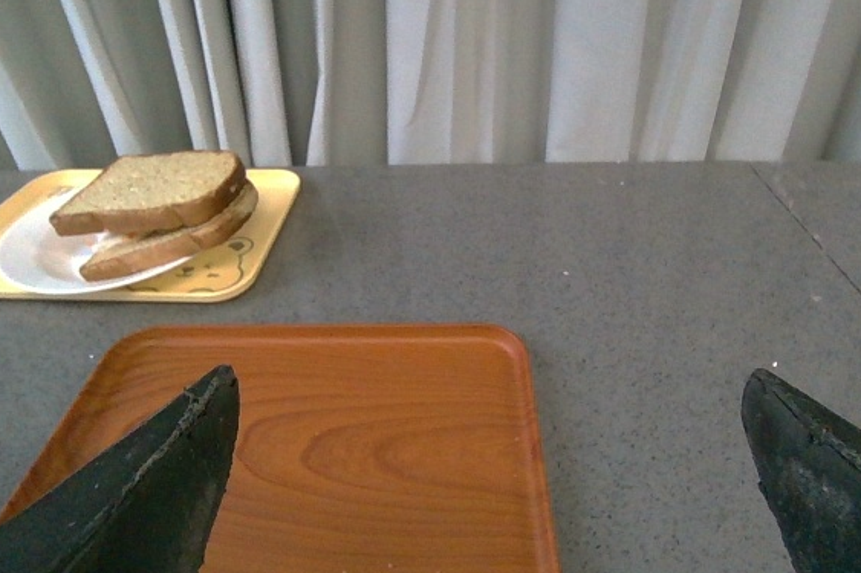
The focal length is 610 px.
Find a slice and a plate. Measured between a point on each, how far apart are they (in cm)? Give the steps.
Slice: at (170, 191), depth ≈ 50.4 cm
Plate: at (40, 260), depth ≈ 56.5 cm
Difference across the image ≈ 16.1 cm
Depth difference = 56.5 - 50.4 = 6.1 cm
Total distance = √(difference across the image² + depth difference²) = √(16.1² + 6.1²) = 17.2 cm
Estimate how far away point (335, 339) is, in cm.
46.4
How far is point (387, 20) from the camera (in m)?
0.614
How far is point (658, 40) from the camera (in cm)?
61.3
